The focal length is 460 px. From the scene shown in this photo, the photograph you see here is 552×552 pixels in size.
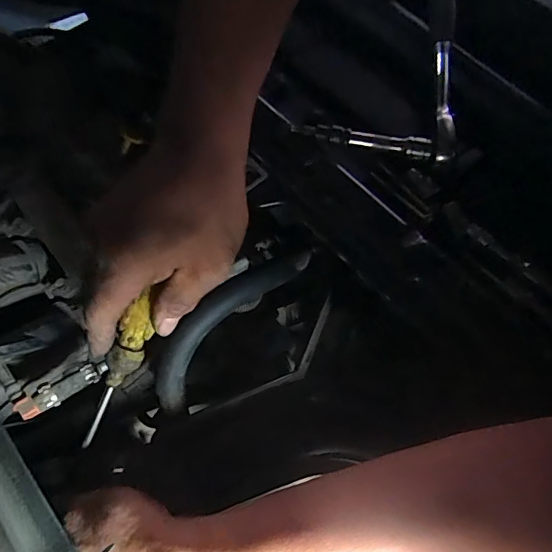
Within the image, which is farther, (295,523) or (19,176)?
(19,176)

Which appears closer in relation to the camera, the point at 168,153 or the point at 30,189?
the point at 168,153

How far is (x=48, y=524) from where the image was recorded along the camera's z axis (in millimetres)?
260

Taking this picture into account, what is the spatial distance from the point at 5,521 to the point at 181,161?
0.746 ft

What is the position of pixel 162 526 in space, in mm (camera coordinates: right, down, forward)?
(-66, 145, 263)

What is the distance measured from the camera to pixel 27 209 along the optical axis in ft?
1.36

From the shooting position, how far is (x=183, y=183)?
256mm

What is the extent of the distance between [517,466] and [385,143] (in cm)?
23.8

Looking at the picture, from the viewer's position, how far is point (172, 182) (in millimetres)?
258

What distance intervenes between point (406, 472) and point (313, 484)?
0.184 ft

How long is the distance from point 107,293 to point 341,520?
17.5 centimetres

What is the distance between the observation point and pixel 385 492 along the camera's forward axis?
24.1 centimetres

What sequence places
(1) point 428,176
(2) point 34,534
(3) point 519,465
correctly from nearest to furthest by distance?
(3) point 519,465 → (2) point 34,534 → (1) point 428,176

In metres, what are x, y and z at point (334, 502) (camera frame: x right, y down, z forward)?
(0.032, 0.123, 0.247)

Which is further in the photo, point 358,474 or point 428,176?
point 428,176

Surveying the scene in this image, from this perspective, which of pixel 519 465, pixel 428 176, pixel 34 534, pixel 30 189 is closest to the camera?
pixel 519 465

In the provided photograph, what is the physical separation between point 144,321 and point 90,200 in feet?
0.52

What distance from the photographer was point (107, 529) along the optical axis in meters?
0.27

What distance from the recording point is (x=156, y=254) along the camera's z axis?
24.8 centimetres

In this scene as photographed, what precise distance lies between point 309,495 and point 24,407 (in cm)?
20.3

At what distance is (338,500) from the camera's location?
0.25 meters

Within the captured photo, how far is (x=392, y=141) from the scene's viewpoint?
35.2 centimetres

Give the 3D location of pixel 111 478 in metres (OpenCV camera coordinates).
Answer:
(-0.123, 0.152, 0.340)
